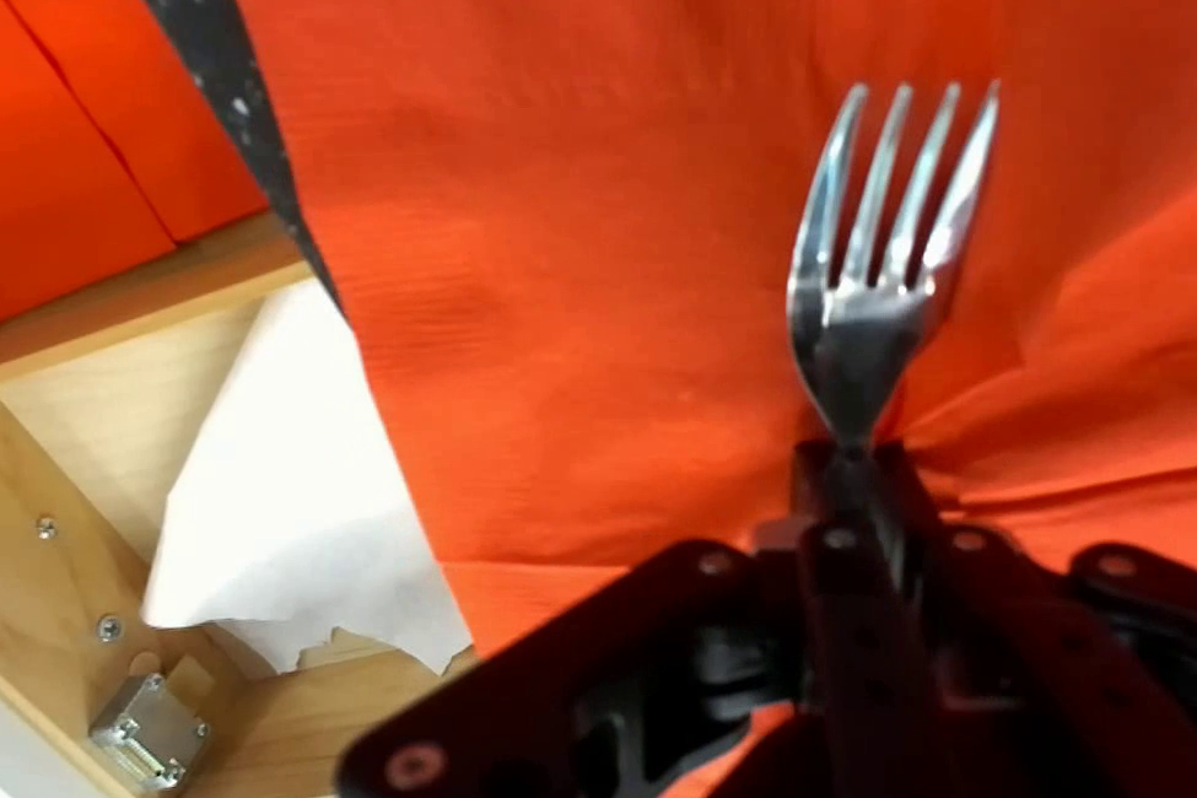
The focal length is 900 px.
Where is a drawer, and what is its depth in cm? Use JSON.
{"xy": [57, 406], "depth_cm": 37.7}
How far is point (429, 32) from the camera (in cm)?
13.6
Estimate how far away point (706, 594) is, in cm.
11.3
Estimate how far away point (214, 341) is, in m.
0.353
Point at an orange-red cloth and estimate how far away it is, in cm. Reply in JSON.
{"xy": [537, 286], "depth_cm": 15.9}
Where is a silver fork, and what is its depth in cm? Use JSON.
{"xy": [864, 321], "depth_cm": 15.7}
